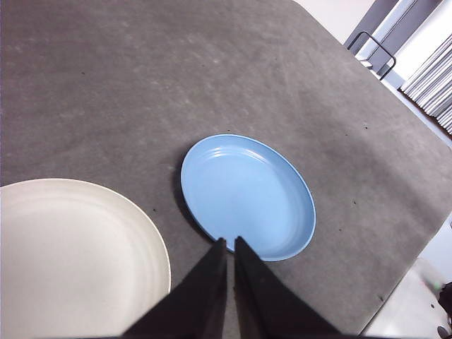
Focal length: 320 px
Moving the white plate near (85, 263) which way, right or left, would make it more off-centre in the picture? left
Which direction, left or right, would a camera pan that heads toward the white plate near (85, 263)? left
